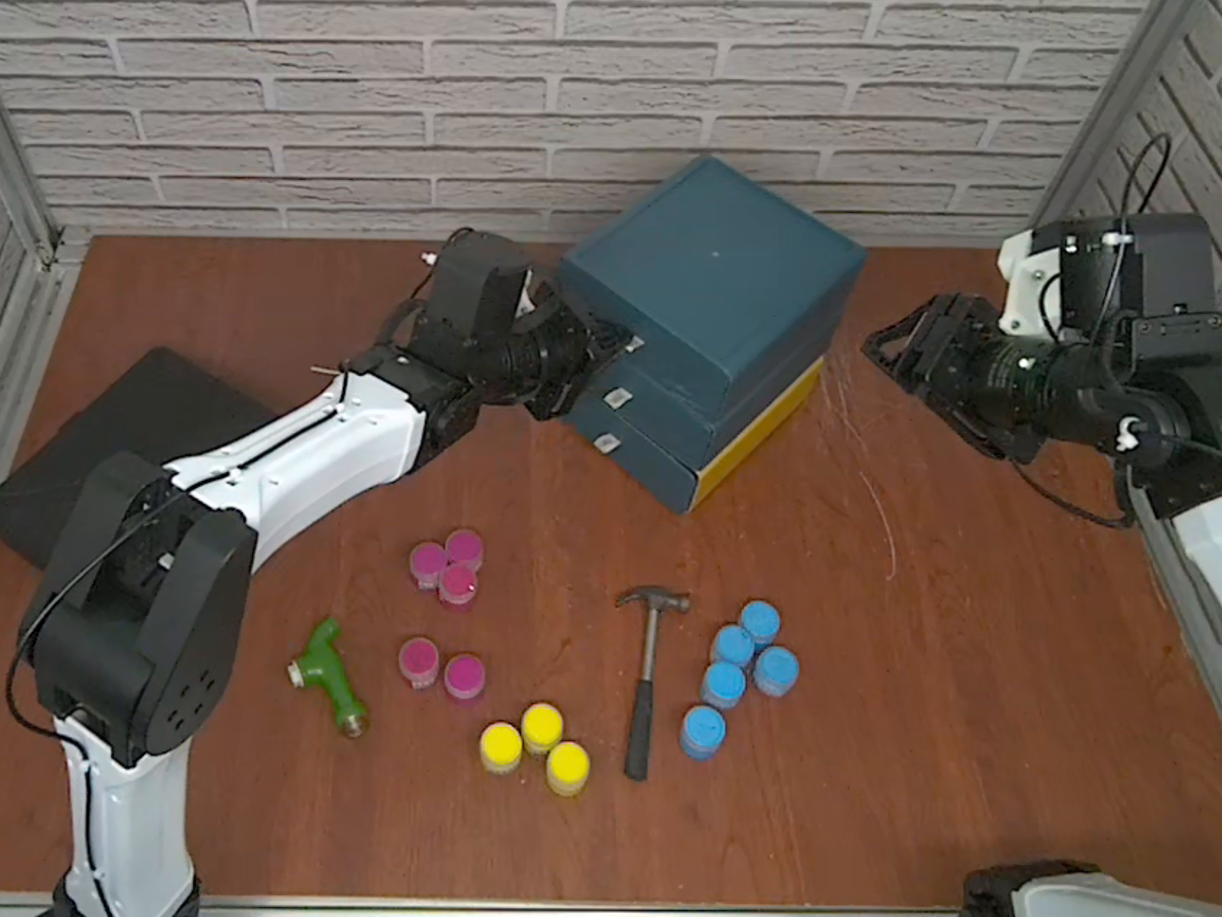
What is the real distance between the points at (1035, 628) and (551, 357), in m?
0.533
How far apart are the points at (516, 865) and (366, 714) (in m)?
0.169
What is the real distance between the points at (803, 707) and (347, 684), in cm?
38.9
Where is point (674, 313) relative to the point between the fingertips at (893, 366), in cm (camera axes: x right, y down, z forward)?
-12.9, -4.1, 13.7
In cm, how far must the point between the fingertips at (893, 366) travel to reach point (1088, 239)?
20.7
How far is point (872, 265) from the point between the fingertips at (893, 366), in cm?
22.0
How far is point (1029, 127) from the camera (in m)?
1.147
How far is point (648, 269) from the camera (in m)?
0.916
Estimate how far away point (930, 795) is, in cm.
84.5
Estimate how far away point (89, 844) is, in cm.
59.4
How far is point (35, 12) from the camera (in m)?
1.041
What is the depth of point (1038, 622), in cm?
94.7
